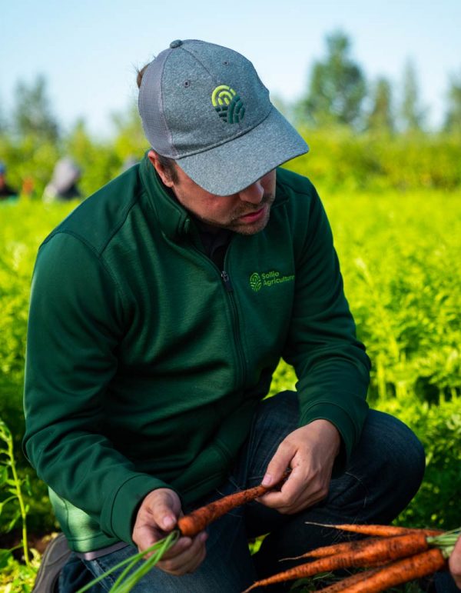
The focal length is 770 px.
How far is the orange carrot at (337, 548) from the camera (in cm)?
203.3
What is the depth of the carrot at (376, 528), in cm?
202.3
